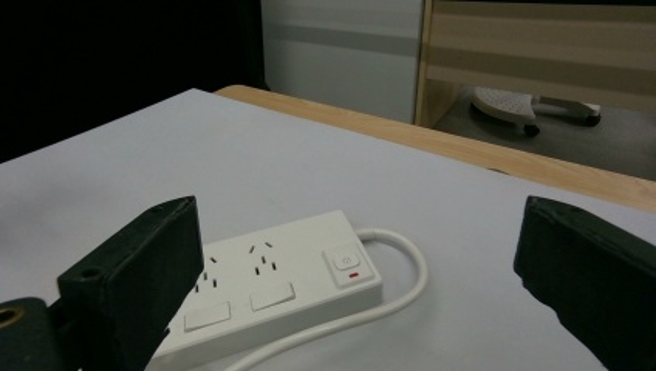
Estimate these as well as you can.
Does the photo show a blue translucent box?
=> no
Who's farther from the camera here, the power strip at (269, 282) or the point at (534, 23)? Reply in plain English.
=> In terms of distance to the camera, between the power strip at (269, 282) and the point at (534, 23) the larger belongs to the point at (534, 23).
